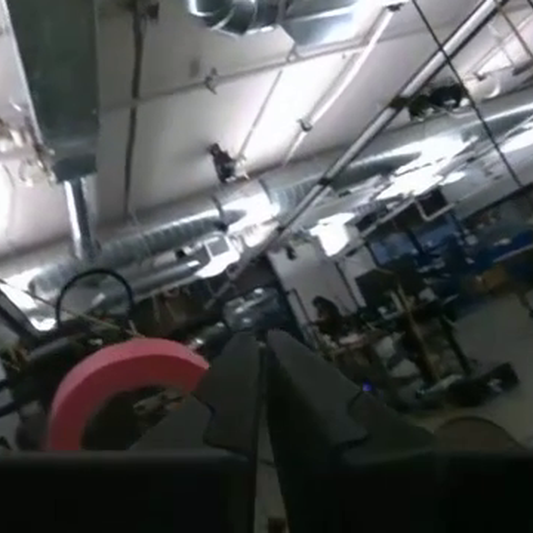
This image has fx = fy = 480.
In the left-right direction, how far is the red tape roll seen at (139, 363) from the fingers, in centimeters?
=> Left by 6 cm
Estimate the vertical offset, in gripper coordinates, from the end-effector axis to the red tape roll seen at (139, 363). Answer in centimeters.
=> Down by 10 cm
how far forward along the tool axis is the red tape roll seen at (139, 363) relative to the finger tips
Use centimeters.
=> Around 16 cm
